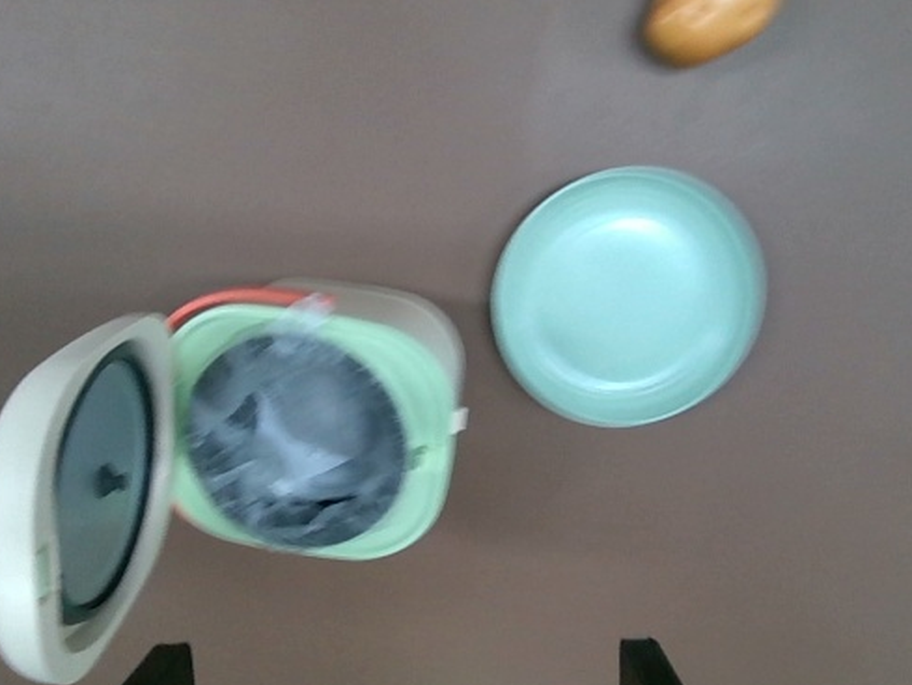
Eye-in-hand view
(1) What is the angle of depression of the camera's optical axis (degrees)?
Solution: 76
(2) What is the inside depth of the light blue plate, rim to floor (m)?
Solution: 0.016
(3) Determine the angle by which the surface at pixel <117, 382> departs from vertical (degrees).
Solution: 3
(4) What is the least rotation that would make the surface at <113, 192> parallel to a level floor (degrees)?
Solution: 0
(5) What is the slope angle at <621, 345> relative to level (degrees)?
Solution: 3
